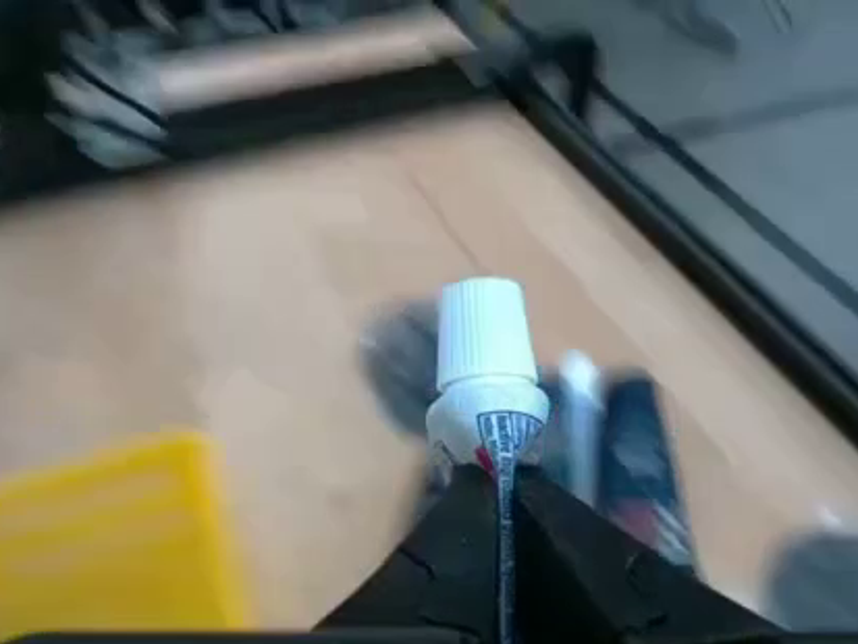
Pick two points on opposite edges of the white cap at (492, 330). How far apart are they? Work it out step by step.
True span: about 1.5 cm
Opposite edges: (440, 337), (526, 327)
Span in pixels = sqrt((526 - 440)^2 + (337 - 327)^2) = 87 px
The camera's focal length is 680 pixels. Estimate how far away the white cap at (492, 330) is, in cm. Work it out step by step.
Depth = focal length * true span / span in pixels = 680 * 1.5 / 87 = 11.7 cm
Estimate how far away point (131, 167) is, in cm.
48.7
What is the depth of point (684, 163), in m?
2.132
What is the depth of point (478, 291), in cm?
11.5
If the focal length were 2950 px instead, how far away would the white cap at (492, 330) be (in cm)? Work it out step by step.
Depth = focal length * true span / span in pixels = 2950 * 1.5 / 87 = 50.9 cm
